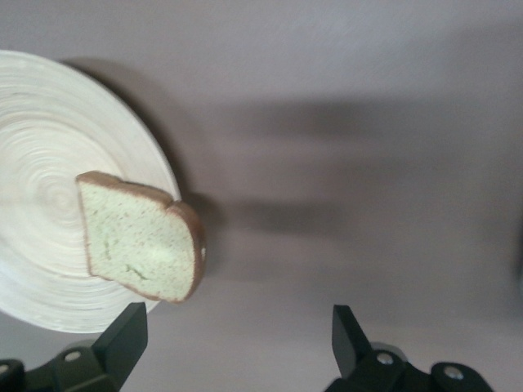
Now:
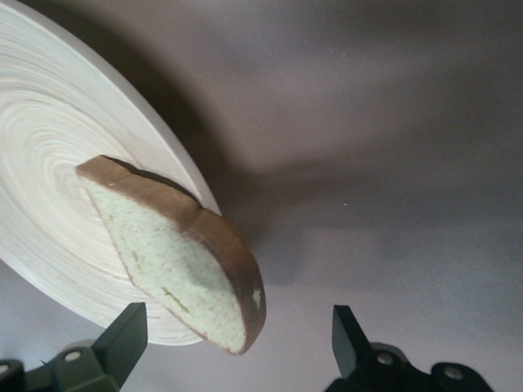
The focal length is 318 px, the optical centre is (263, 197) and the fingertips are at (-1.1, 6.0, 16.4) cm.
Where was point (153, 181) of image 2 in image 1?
[139, 186]
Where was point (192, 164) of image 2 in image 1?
[174, 178]
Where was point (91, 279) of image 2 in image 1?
[36, 280]
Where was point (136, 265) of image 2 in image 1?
[105, 251]
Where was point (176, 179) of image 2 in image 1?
[157, 185]
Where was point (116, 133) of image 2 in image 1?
[116, 155]
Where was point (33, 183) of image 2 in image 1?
[11, 191]
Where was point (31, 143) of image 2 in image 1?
[28, 158]
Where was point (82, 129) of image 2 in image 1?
[85, 152]
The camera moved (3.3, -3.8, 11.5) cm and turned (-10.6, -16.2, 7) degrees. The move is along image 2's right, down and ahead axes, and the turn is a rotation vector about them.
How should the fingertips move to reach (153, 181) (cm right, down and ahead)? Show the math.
Match in image 1: (139, 186)
Lens distortion: small
With the camera's turn undone = (139, 186) rotated by (10.6, 16.2, -7) degrees = (229, 138)
Parallax in x = 229 - 153 = 76 px
Pixels from centre = 229 - 263 = -34 px
Depth = (focal length * move right - pixels from centre * move ahead) / parallax = (318 * 3.3 - (-34) * 11.5) / 76 = (1049.4 - (-391)) / 76 = 1440.4 / 76 = 19.0 cm
Right of the camera = (x - centre x) * depth / focal length = (153 - 263) * 19.0 / 318 = -6.6 cm
Down from the camera = (y - centre y) * depth / focal length = (181 - 197) * 19.0 / 318 = -1.0 cm
From the fingertips = (right, down, depth) - fingertips = (-6.6, -1.0, 19.0) - (-1.1, 6.0, 16.4) = (-5.5, -7.0, 2.6) cm
Would the fingertips close on that exact spot? no
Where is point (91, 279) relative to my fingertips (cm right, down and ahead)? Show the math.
Match in image 1: (36, 280)
Lens distortion: small
With the camera's turn undone = (36, 280) rotated by (10.6, 16.2, -7) degrees = (162, 230)
Parallax in x = 162 - 91 = 71 px
Pixels from centre = 162 - 263 = -101 px
Depth = (focal length * move right - pixels from centre * move ahead) / parallax = (318 * 3.3 - (-101) * 11.5) / 71 = (1049.4 - (-1161.5)) / 71 = 2210.9 / 71 = 31.1 cm
Right of the camera ~ -17.0 cm
Down from the camera ~ 8.2 cm
From the fingertips = (right, down, depth) - fingertips = (-17.0, 8.2, 31.1) - (-1.1, 6.0, 16.4) = (-15.9, 2.2, 14.7) cm
Would the fingertips close on that exact spot? no
